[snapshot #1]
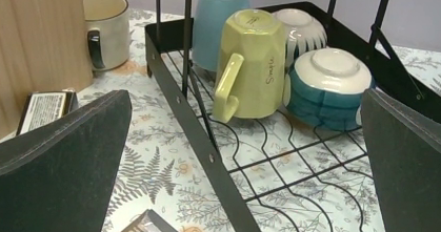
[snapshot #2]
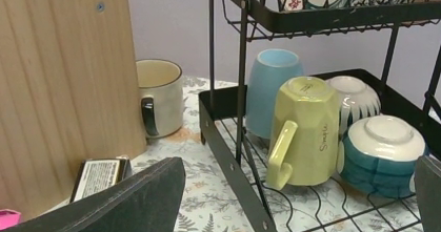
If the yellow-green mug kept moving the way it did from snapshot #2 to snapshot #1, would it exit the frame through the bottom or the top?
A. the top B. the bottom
A.
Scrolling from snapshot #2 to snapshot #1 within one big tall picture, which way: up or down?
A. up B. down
B.
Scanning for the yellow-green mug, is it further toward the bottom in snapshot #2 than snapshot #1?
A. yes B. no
A.
